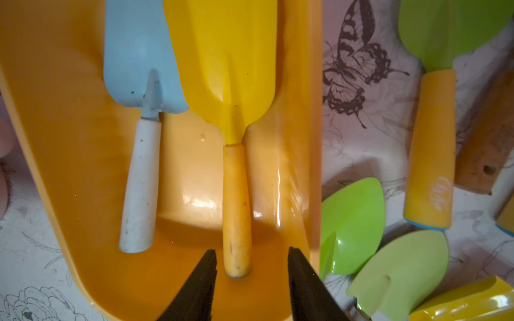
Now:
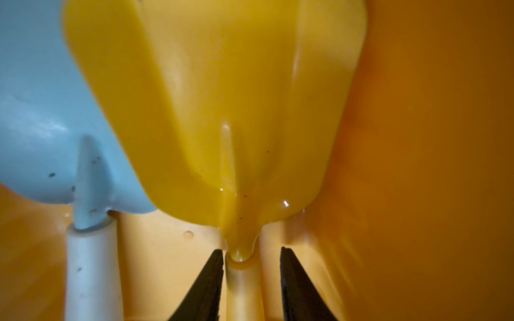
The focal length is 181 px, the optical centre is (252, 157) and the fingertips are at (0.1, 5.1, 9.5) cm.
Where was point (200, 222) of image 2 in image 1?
[209, 121]
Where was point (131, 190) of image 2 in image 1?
[172, 100]
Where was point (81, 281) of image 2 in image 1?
[141, 148]
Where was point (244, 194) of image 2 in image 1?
[235, 104]
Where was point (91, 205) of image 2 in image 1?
[152, 105]
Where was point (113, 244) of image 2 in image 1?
[159, 134]
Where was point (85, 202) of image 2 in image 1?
[149, 103]
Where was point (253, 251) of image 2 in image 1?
[241, 140]
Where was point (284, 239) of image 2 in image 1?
[264, 144]
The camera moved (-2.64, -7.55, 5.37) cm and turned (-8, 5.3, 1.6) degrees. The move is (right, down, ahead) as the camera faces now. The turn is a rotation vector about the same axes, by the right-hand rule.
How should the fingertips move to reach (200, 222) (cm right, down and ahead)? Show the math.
Match in image 1: (209, 121)
Lens distortion: small
Corrected for the turn = (209, 121) rotated by (8, -5.3, -1.6) degrees = (187, 94)
Parallax in y = 94 - 222 = -128 px
Pixels from centre = 94 - 157 = -63 px
Depth = (focal length * move down - pixels from centre * move ahead) / parallax = (181 * (-7.55) - (-63) * 5.37) / (-128) = (-1366.55 - (-338.31)) / (-128) = -1028.24 / (-128) = 8.0 cm
Right of the camera: about -2.3 cm
Down from the camera: about 2.7 cm
From the fingertips = (right, down, depth) - fingertips = (-2.3, 2.7, 8.0) - (0.1, 5.1, 9.5) = (-2.4, -2.4, -1.5) cm
Would closing now pinch that exact spot? no
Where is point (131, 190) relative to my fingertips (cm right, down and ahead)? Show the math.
Match in image 1: (172, 100)
Lens distortion: small
Corrected for the turn = (172, 100) rotated by (8, -5.3, -1.6) degrees = (144, 70)
Parallax in y = 70 - 190 = -120 px
Pixels from centre = 70 - 157 = -87 px
Depth = (focal length * move down - pixels from centre * move ahead) / parallax = (181 * (-7.55) - (-87) * 5.37) / (-120) = (-1366.55 - (-467.19)) / (-120) = -899.36 / (-120) = 7.5 cm
Right of the camera = (x - centre x) * depth / focal length = (131 - 252) * 7.5 / 181 = -5.0 cm
Down from the camera = (y - centre y) * depth / focal length = (190 - 157) * 7.5 / 181 = 1.4 cm
From the fingertips = (right, down, depth) - fingertips = (-5.0, 1.4, 7.5) - (0.1, 5.1, 9.5) = (-5.1, -3.7, -2.0) cm
Would closing now pinch that exact spot? no
